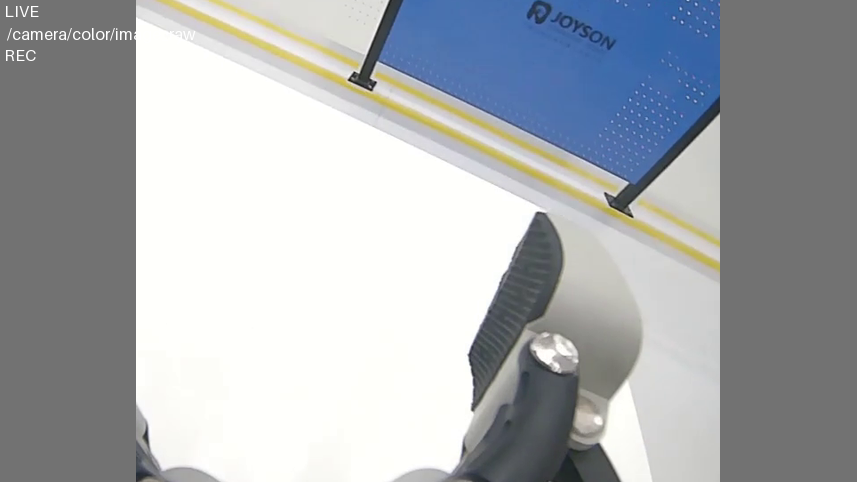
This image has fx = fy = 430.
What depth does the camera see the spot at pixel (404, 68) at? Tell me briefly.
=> Looks like 6 feet.
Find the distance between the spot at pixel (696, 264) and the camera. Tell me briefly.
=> 8 feet or so.
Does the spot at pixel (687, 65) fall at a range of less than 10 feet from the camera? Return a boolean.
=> true
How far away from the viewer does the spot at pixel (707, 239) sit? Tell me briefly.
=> Looks like 8 feet.
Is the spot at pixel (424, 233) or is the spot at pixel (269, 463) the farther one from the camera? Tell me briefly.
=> It would be the spot at pixel (424, 233).
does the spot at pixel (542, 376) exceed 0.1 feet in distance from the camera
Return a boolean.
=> true
